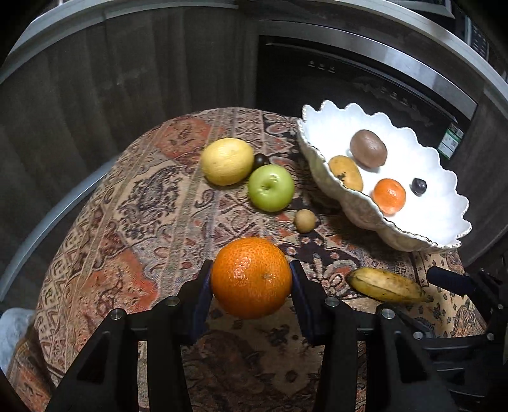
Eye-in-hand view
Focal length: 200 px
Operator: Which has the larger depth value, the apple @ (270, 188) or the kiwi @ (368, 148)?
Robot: the kiwi
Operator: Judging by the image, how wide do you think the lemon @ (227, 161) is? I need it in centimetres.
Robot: 6.3 centimetres
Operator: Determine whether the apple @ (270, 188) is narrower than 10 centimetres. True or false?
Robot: true
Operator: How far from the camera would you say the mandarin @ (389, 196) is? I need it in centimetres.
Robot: 18.6 centimetres
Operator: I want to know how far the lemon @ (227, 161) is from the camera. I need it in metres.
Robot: 0.196 metres
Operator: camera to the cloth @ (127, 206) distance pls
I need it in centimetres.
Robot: 20.3 centimetres
